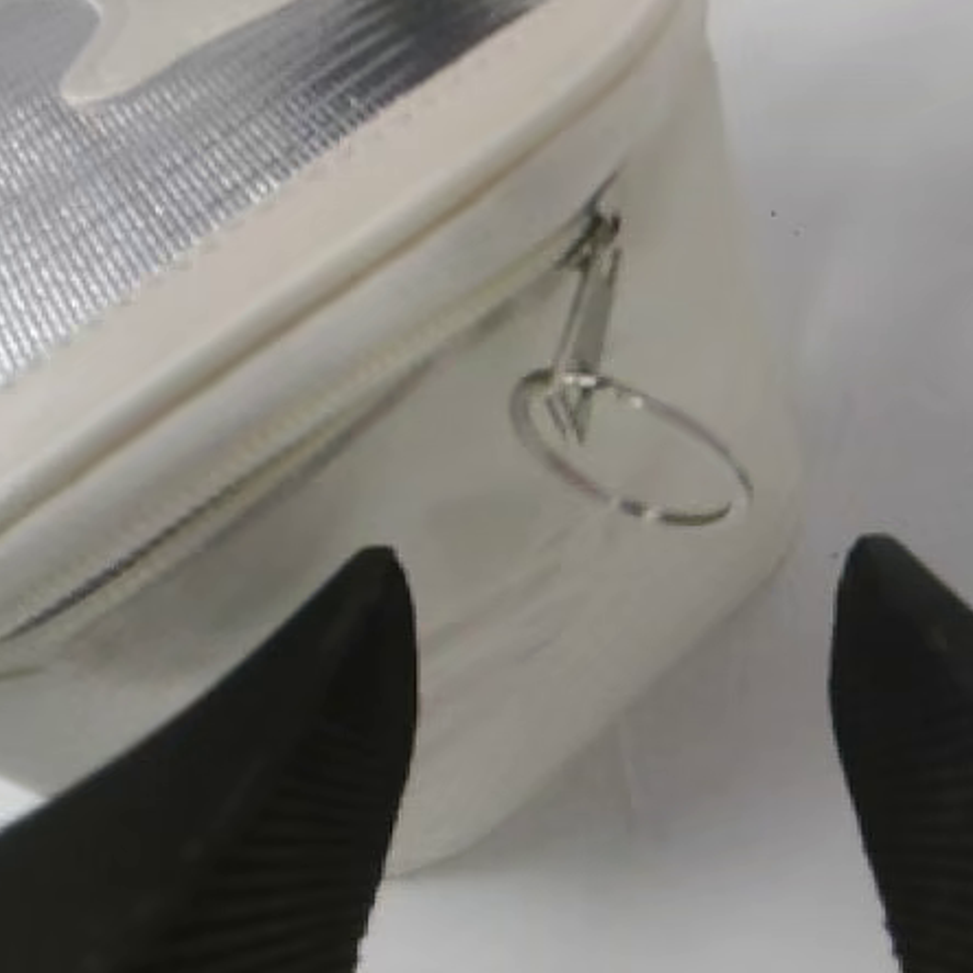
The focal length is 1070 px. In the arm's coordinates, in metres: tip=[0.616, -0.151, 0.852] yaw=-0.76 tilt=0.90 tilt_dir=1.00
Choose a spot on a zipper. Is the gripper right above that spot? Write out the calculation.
Zipper: at (349, 391)
Spot straight below the gripper: (746, 772)
Error right in the image ≈ -0.025 m
Error up in the image ≈ 0.022 m
Image right, in the arm's axes = (cos(yaw), sin(yaw)) = (cos(-0.76), sin(-0.76)) = (0.725, -0.689)
Image up, in the arm's axes = (-sin(yaw), cos(yaw)) = (0.689, 0.725)
Move = error right · image right + error up · image up = -0.025 · (0.725, -0.689) + 0.022 · (0.689, 0.725) = (-0.003, 0.033) m
Goal = tip + move = (0.616, -0.151) + (-0.003, 0.033) = (0.613, -0.118) m
Distance to move = √((-0.003)² + 0.033²) = 0.033 m
Lined up (within 0.02 m)? 0.033 ≥ 0.02, so no
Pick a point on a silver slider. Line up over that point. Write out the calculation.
Silver slider: at (590, 283)
Spot straight below the gripper: (746, 772)
Error right in the image ≈ -0.004 m
Error up in the image ≈ 0.045 m
Image right, in the arm's axes = (cos(yaw), sin(yaw)) = (cos(-0.76), sin(-0.76)) = (0.725, -0.689)
Image up, in the arm's axes = (-sin(yaw), cos(yaw)) = (0.689, 0.725)
Move = error right · image right + error up · image up = -0.004 · (0.725, -0.689) + 0.045 · (0.689, 0.725) = (0.028, 0.035) m
Goal = tip + move = (0.616, -0.151) + (0.028, 0.035) = (0.644, -0.116) m
Distance to move = √(0.028² + 0.035²) = 0.045 m
Lined up before moving (within 0.02 m)? 0.045 ≥ 0.02, so no
